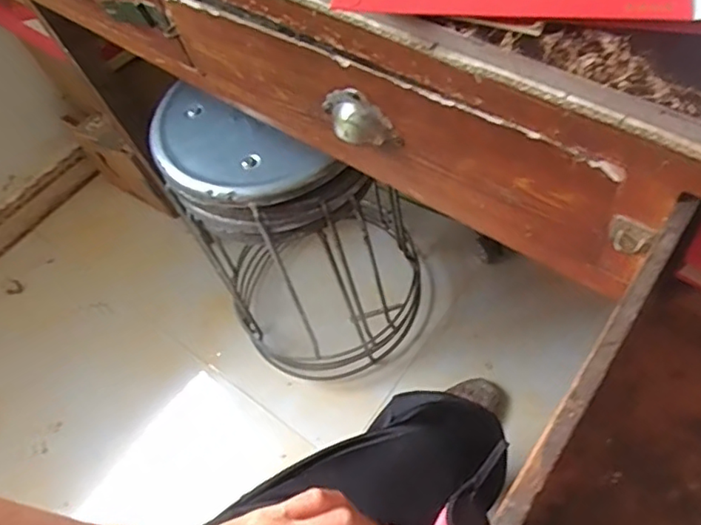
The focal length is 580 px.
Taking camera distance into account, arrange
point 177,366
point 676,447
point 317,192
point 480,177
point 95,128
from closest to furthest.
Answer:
point 676,447 → point 480,177 → point 317,192 → point 95,128 → point 177,366

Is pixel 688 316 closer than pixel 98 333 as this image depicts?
Yes

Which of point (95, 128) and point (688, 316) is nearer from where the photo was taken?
point (688, 316)

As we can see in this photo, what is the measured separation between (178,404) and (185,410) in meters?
0.019

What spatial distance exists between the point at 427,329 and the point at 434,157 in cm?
68.5

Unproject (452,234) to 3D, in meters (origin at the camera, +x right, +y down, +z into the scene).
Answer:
(0.202, -0.056, 1.125)

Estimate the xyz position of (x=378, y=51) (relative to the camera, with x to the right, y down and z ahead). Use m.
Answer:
(0.019, -0.142, 0.382)

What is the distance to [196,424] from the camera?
4.380ft

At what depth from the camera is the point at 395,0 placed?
0.918 feet

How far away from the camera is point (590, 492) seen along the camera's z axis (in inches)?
13.98

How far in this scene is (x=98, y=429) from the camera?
133.0 cm

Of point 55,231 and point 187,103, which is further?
point 55,231

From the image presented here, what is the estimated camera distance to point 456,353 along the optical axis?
105.0 cm

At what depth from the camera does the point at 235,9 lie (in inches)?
17.86

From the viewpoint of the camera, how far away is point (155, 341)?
1.311 m

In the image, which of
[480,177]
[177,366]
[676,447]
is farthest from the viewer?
[177,366]

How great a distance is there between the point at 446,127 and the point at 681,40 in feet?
0.573

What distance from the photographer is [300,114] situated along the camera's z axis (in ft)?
1.651

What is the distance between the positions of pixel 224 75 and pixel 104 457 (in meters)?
1.073

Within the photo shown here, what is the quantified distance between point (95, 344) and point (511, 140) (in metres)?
1.141

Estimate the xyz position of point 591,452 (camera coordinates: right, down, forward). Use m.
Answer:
(0.152, 0.120, 0.362)

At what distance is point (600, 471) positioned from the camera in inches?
14.07

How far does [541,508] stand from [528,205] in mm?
197
